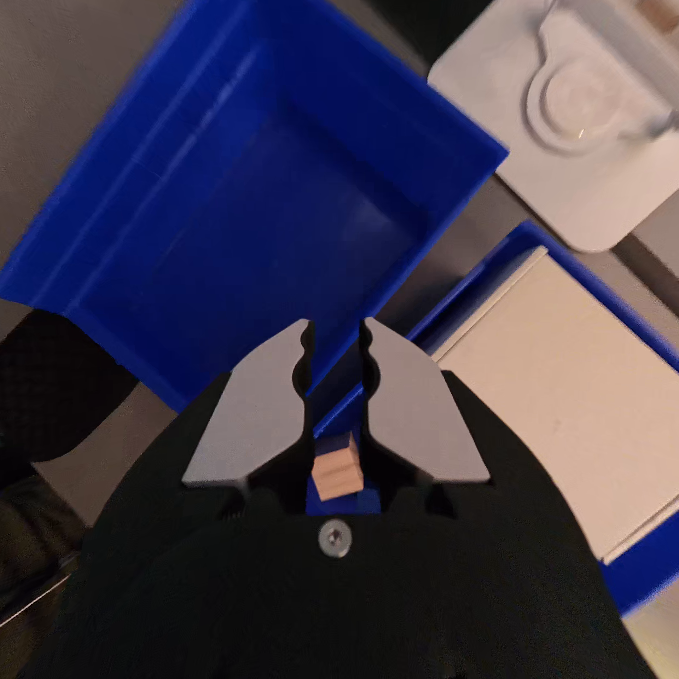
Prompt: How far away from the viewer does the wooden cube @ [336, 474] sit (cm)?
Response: Approximately 24.6 centimeters.

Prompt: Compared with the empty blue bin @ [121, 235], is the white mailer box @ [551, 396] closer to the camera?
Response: Yes.

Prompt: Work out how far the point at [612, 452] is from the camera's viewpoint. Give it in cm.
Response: Approximately 15.9 centimeters.

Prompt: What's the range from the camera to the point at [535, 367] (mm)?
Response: Approximately 161 millimeters.

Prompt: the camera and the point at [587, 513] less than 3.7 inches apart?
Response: No.

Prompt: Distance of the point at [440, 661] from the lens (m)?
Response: Approximately 0.038 meters.

